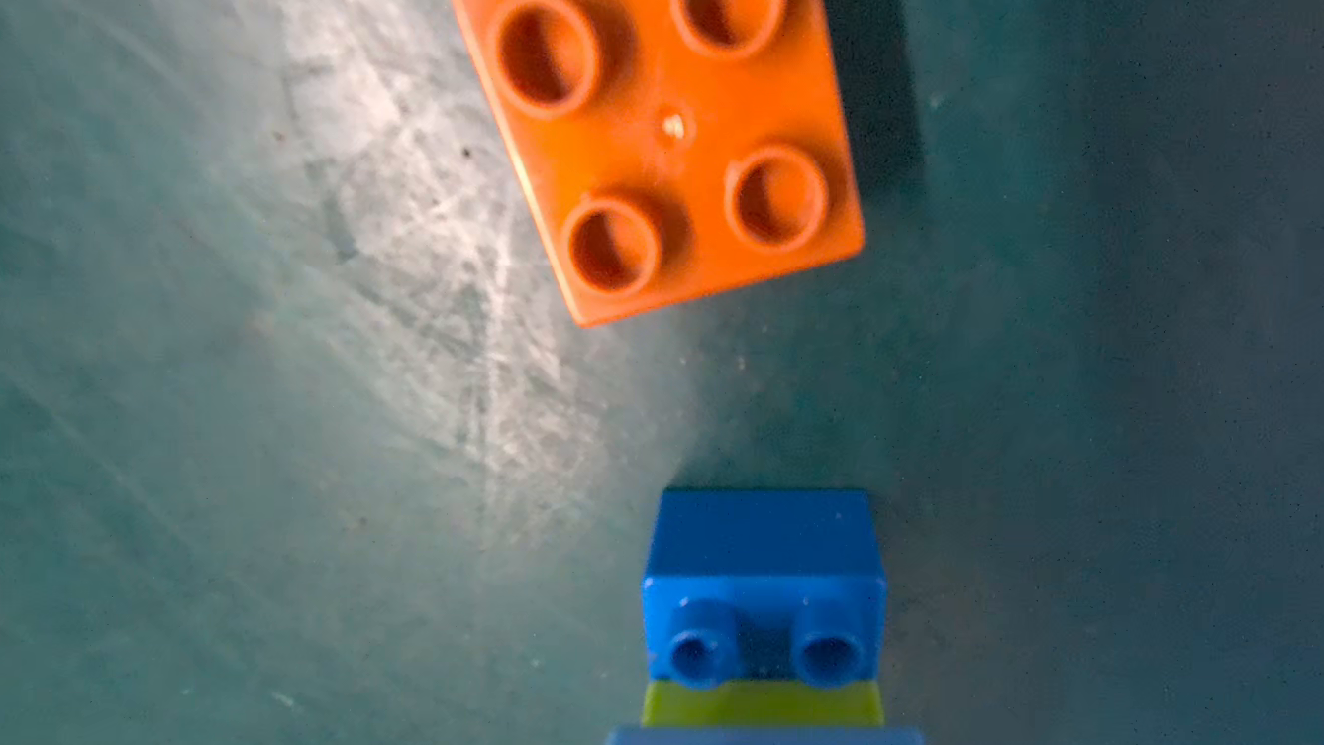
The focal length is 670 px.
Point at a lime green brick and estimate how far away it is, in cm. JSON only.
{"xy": [753, 701], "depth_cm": 8.6}
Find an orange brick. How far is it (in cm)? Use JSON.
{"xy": [647, 37], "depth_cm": 6.3}
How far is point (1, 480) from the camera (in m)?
0.10
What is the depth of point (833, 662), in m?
0.09
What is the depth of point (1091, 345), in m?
0.09
